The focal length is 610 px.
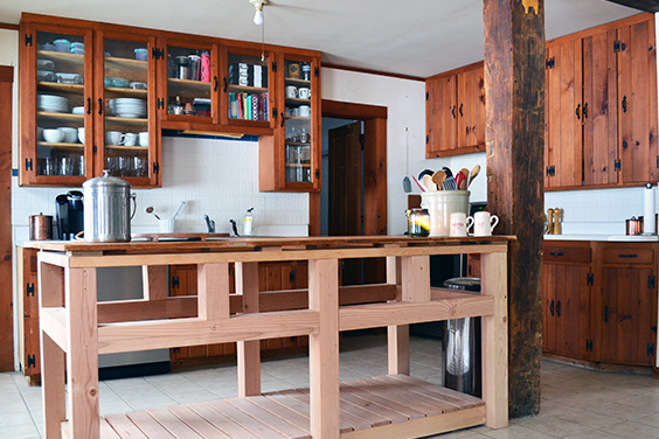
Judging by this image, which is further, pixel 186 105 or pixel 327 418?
pixel 186 105

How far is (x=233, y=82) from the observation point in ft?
16.4

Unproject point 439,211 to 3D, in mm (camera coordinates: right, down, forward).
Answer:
(553, -38, 3093)

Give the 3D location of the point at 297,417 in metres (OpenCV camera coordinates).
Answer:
(-0.14, 0.87, 2.67)

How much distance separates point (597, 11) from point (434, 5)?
3.80 ft

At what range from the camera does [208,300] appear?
2.19m

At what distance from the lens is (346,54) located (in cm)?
546

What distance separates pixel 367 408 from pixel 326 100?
350cm

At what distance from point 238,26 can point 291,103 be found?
85 cm

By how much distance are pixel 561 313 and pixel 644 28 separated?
208cm

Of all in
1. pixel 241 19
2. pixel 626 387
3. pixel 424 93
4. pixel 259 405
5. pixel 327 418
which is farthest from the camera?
pixel 424 93

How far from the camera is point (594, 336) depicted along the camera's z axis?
429cm

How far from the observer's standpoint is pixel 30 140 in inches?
168

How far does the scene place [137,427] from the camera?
253cm

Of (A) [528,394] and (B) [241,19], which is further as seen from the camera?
(B) [241,19]

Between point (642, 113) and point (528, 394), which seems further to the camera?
point (642, 113)

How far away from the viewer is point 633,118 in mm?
4393

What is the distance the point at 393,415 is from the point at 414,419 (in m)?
0.09

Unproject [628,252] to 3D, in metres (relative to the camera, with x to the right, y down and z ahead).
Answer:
(2.03, 0.23, 4.21)

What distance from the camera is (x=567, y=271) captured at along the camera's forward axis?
14.7ft

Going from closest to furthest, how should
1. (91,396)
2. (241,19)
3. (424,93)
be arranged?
(91,396) < (241,19) < (424,93)

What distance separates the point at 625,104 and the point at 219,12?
2.97 metres

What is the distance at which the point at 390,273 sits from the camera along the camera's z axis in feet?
12.1
